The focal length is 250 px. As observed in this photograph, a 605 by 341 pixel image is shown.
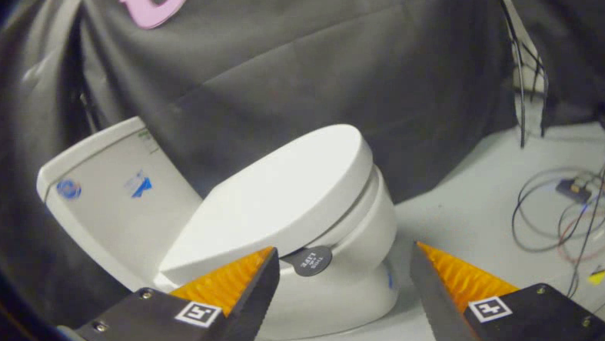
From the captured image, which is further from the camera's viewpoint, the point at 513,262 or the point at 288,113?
the point at 288,113

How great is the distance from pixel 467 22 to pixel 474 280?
0.853 meters

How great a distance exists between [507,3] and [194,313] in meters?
1.258

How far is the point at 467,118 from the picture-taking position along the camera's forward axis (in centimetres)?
71.3

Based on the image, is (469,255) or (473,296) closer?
(473,296)

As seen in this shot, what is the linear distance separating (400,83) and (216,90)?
0.578 meters

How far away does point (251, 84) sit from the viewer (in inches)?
28.50

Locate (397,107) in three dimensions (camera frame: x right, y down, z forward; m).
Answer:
(0.285, -0.220, 0.702)

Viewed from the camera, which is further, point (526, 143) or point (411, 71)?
point (526, 143)

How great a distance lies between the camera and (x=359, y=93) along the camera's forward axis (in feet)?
2.267

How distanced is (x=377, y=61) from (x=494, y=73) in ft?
1.506

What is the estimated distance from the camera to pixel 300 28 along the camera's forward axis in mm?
625

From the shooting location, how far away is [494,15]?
50.5 centimetres

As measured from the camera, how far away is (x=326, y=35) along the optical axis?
0.623 metres

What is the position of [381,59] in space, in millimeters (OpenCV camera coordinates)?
(216, -364, 629)

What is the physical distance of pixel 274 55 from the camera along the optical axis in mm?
674

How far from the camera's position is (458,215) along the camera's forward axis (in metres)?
0.692
